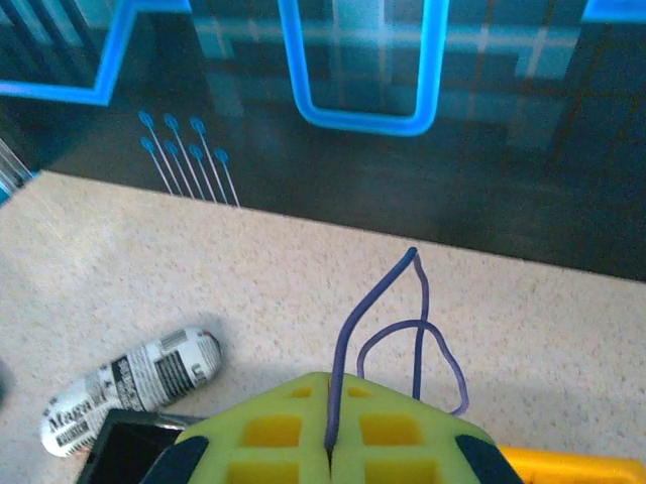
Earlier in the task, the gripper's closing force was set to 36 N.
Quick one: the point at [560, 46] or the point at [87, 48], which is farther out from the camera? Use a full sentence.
Of the pair the point at [87, 48] and the point at [560, 46], the one farther out is the point at [87, 48].

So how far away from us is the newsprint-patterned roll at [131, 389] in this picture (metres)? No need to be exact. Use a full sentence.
The newsprint-patterned roll at [131, 389] has a depth from the camera of 0.35 metres.

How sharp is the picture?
Somewhat soft and grainy

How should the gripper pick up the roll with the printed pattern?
Close gently across its narrow middle so that it doesn't roll away or get crushed.

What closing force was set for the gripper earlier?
36 N

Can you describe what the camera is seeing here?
A yellow-green gripper is reaching over a pale speckled surface, with a thin dark purple cord looped in front of it. A rounded roll with a black and white printed pattern lies to the left, near a black object. Behind the surface is a dark panel with bright blue lines and a cluster of thin stems with blue tips.

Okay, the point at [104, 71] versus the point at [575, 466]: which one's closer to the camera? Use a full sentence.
Of the point at [104, 71] and the point at [575, 466], the camera is closer to the point at [575, 466].

